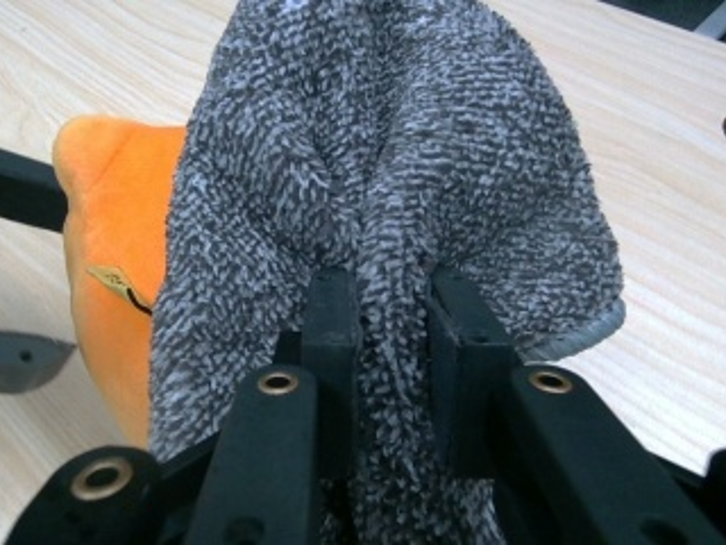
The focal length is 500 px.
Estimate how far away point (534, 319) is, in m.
0.097
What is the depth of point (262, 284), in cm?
9.7
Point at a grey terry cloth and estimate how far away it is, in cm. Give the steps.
Position in the image: (384, 146)
Opposite edges: (168, 262), (619, 278)
Apparent size = √((619 − 168)² + (278 − 262)²) = 451 px
Actual size ≈ 9.2 cm
Distance = focal length × actual size ÷ apparent size = 500 × 9.2 ÷ 451 = 10.2 cm
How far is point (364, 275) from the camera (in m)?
0.093
